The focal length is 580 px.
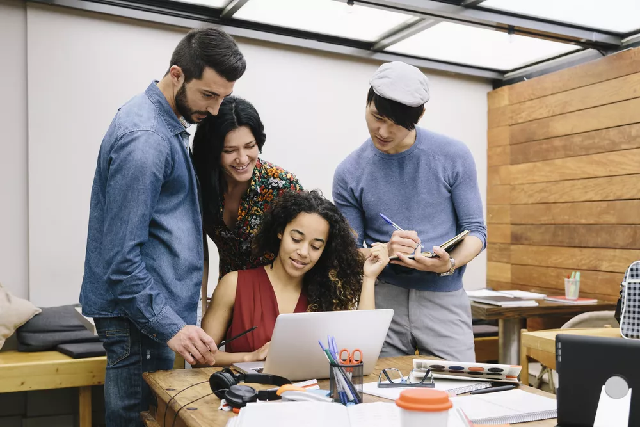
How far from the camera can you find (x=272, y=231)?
6.89ft

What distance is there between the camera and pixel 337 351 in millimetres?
1362

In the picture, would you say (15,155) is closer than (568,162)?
Yes

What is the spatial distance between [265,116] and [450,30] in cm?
131

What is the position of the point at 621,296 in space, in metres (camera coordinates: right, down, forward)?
(1.13, 0.31, 2.19)

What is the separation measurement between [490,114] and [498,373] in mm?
3525

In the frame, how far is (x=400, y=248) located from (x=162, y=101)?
86 centimetres

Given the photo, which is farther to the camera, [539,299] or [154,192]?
[539,299]

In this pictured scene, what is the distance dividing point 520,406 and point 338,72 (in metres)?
3.23

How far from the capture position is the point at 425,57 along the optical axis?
422cm

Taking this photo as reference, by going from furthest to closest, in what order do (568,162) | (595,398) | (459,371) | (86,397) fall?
(568,162), (86,397), (459,371), (595,398)

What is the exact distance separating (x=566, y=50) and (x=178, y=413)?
360 centimetres

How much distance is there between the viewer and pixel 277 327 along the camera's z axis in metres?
1.34

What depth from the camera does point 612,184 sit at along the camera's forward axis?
351 cm

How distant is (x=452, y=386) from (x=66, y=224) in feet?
8.62

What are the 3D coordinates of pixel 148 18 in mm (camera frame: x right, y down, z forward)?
(-1005, -1137, 3414)

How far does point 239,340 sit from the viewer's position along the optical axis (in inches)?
74.2

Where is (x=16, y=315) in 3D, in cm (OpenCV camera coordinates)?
(-148, 50, 285)

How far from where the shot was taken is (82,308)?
1.65 meters

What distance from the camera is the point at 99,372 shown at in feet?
8.95

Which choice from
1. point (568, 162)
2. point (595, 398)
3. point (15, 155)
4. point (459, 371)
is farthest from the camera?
point (568, 162)

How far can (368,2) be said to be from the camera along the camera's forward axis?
3057 millimetres

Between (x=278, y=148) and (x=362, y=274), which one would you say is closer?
(x=362, y=274)
